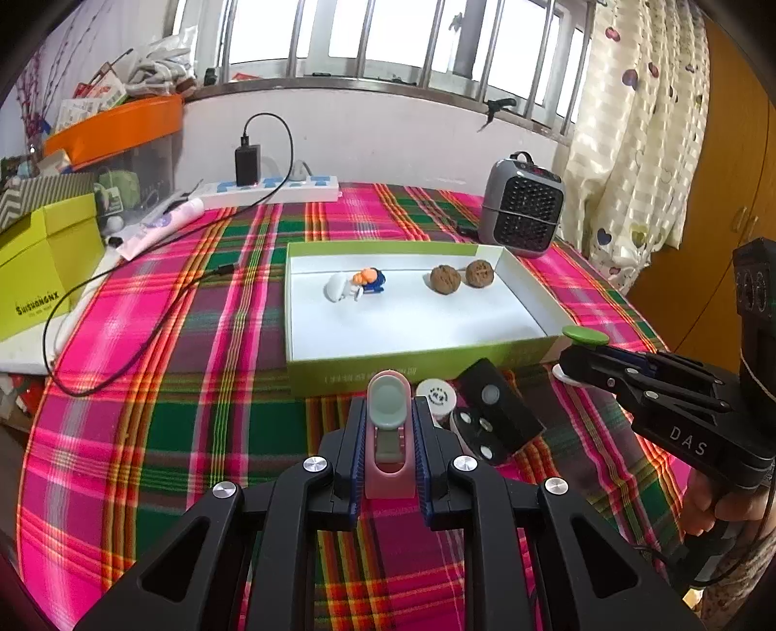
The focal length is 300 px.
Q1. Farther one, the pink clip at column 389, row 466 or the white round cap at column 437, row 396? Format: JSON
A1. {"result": "white round cap"}

